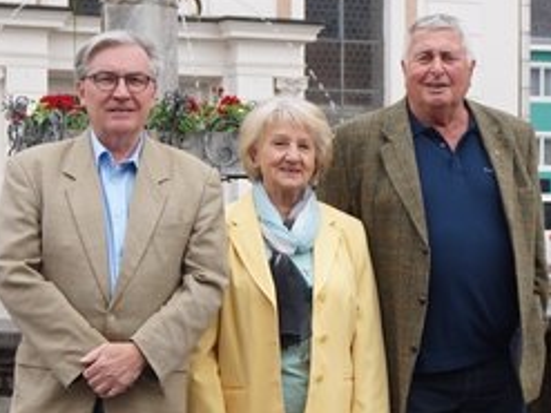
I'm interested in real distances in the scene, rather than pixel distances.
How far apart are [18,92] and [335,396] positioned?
73.2ft

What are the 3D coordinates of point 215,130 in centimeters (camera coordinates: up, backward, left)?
(43, -945, 34)

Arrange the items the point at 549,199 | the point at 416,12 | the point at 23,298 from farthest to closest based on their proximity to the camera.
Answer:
the point at 549,199
the point at 416,12
the point at 23,298

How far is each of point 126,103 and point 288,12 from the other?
25.2 metres

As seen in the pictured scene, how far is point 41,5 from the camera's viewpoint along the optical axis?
26795mm

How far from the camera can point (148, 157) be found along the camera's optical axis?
4.84 meters

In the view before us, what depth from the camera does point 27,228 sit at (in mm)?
4663

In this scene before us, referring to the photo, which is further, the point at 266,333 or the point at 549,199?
the point at 549,199

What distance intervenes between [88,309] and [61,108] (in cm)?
485

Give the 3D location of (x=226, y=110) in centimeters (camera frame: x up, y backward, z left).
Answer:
(55, -954, 28)

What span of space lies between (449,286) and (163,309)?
1021 millimetres

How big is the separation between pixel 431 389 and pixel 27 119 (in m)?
4.86

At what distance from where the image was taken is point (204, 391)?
4.85 m

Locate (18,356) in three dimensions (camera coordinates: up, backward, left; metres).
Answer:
(-0.42, -4.70, 0.72)

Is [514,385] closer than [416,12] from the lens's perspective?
Yes

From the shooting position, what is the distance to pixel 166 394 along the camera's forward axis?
4.68 m

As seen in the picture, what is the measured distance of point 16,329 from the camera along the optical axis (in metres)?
5.10

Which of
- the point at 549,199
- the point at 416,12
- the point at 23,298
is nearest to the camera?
the point at 23,298

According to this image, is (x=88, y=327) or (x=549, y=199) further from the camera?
(x=549, y=199)

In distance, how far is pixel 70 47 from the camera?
27.2 m

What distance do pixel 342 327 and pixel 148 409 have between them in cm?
67

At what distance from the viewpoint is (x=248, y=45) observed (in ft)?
91.6

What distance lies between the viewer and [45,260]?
4.68m
